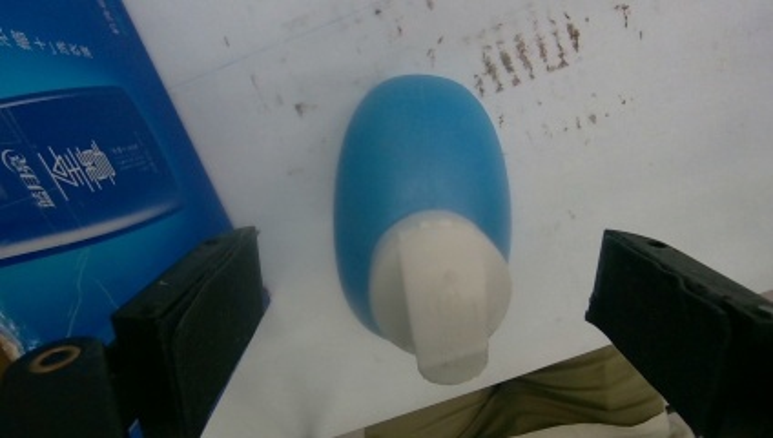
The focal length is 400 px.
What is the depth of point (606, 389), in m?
0.47
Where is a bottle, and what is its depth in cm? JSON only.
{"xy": [422, 188], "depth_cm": 10.1}
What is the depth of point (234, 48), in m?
0.24
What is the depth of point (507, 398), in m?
0.51
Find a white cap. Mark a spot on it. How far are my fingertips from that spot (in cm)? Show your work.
Where the fingertips would meet: pixel (420, 245), depth ≈ 11.4 cm
White cap: pixel (442, 285), depth ≈ 8.3 cm
Ahead = object depth - fingertip depth = 8.3 - 11.4 = -3.1 cm
Right of the fingertips ≈ 0.2 cm
Down from the fingertips ≈ 0.6 cm
Distance = √(ahead² + right² + down²) = √((-3.1)² + 0.2² + 0.6²) = 3.2 cm
